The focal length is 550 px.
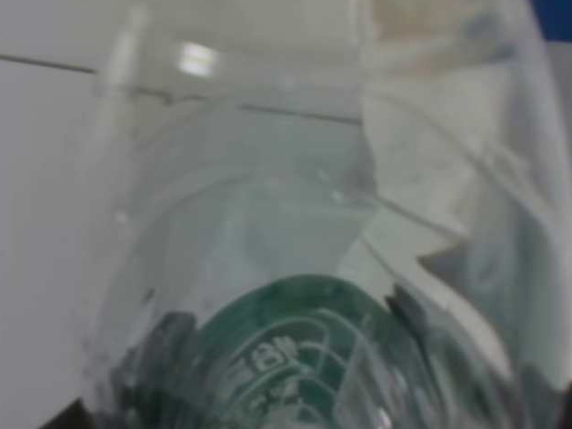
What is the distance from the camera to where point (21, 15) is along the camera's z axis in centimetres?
31.8

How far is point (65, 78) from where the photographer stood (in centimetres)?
32.8

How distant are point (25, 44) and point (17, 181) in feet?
0.261

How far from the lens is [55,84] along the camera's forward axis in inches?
12.84

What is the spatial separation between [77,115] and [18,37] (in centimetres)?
5.4

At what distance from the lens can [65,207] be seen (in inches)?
12.52

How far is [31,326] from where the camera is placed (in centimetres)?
30.1

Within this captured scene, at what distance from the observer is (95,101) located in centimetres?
33.0

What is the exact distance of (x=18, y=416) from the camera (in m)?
0.291

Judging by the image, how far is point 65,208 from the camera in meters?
0.318

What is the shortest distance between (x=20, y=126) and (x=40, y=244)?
0.228 feet

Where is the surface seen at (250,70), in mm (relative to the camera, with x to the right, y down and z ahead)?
(-21, -87, 333)

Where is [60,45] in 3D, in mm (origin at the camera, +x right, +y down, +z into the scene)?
(-132, -99, 326)

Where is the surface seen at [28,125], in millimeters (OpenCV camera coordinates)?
(-148, -51, 321)

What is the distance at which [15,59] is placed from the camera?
32.1 cm
